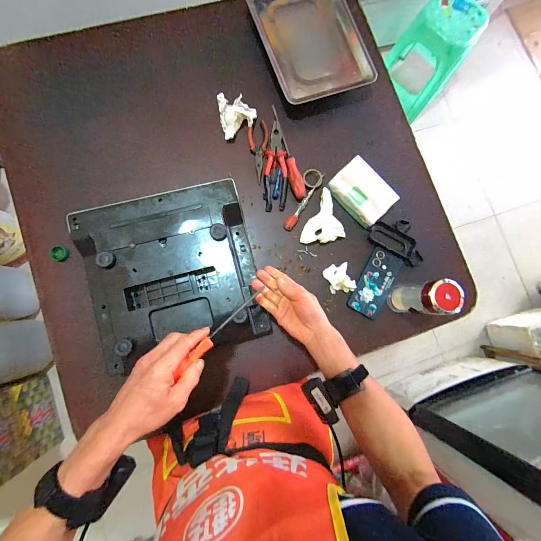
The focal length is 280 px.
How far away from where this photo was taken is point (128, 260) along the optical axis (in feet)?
1.77

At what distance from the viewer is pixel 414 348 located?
4.418ft

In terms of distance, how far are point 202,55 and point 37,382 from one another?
138.7cm

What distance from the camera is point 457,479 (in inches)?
35.01

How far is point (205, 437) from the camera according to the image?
0.43m

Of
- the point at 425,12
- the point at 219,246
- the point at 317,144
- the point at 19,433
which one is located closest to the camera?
the point at 219,246

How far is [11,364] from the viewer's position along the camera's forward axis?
1.03 metres

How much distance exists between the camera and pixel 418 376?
1350 mm

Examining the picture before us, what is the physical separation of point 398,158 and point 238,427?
71.1 cm

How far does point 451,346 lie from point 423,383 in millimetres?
287

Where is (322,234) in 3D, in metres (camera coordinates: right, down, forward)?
(0.121, -0.082, 0.638)

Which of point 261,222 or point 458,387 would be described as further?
point 458,387

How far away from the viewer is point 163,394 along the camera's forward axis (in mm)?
339

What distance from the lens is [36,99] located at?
60.6 cm

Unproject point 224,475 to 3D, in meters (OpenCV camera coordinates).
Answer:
(-0.058, 0.258, 0.348)

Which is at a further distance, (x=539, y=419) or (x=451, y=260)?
(x=539, y=419)

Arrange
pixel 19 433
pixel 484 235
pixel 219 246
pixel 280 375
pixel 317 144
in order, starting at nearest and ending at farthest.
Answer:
1. pixel 219 246
2. pixel 280 375
3. pixel 317 144
4. pixel 19 433
5. pixel 484 235

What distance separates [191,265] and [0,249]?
1110 mm

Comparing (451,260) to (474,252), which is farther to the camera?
(474,252)

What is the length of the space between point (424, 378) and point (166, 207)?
137.3 cm

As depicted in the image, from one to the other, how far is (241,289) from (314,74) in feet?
1.85

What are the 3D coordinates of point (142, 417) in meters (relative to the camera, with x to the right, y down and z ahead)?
(-0.151, 0.174, 0.326)

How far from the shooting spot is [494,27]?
66.48 inches
